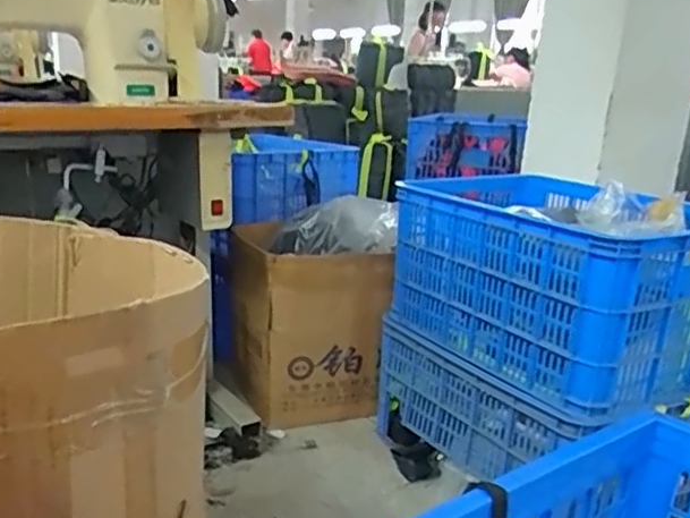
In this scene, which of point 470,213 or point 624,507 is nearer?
point 624,507

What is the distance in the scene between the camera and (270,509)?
129.8 cm

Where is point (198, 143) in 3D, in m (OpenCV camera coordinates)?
(-0.276, -0.215, 1.311)

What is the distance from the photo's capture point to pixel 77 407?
1.600ft

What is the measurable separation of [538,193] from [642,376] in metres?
0.57

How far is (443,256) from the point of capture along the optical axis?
4.474 ft

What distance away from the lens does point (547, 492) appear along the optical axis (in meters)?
0.75

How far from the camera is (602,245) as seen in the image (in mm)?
1048

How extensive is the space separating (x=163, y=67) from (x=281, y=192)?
1.988ft

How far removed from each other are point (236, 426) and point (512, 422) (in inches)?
23.18

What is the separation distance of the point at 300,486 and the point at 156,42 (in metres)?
0.91

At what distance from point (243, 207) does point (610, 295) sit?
96.0 cm

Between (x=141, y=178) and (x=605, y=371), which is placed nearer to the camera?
(x=605, y=371)

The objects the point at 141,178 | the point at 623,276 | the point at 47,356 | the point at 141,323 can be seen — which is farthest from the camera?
the point at 141,178

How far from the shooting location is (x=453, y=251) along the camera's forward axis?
133.3cm

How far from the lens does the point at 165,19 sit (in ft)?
4.31

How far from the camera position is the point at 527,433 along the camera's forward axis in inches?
47.24

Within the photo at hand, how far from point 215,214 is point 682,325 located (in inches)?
33.60

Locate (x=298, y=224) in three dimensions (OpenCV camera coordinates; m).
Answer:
(-0.119, -0.084, 1.758)

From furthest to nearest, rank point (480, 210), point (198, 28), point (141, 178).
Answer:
1. point (141, 178)
2. point (198, 28)
3. point (480, 210)

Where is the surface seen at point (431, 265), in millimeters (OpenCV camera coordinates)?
(169, 15, 1398)

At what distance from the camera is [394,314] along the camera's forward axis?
1513 millimetres

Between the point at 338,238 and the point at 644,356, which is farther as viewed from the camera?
the point at 338,238
